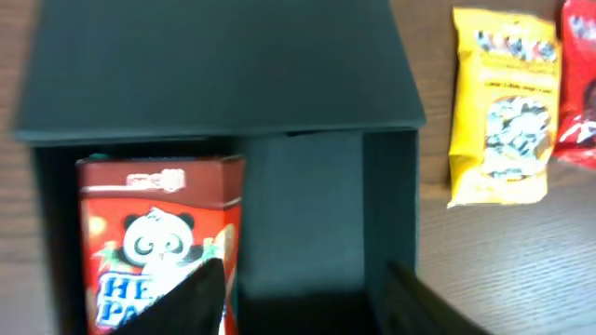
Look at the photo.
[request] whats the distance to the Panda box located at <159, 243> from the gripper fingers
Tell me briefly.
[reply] About 0.080 meters from the Panda box located at <159, 243>.
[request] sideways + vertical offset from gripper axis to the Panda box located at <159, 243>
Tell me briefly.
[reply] You'd move 0.065 meters left and 0.022 meters down.
